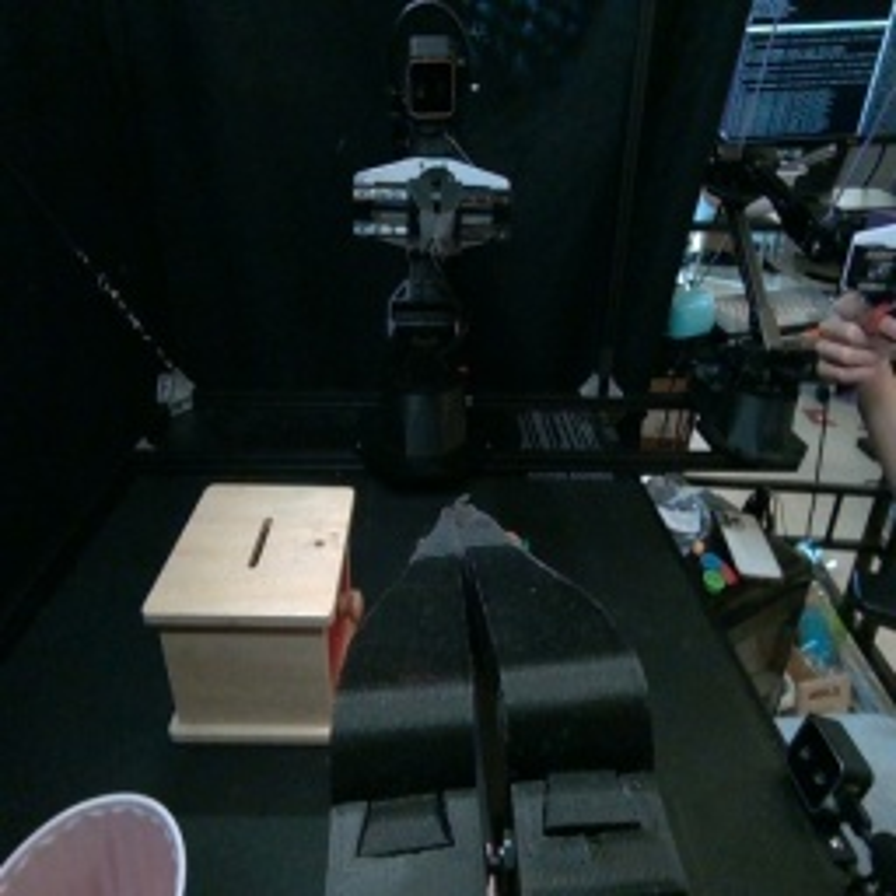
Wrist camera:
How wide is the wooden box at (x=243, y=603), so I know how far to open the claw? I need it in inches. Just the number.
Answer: 5.6
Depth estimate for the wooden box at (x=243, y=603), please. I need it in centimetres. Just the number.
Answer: 41.7
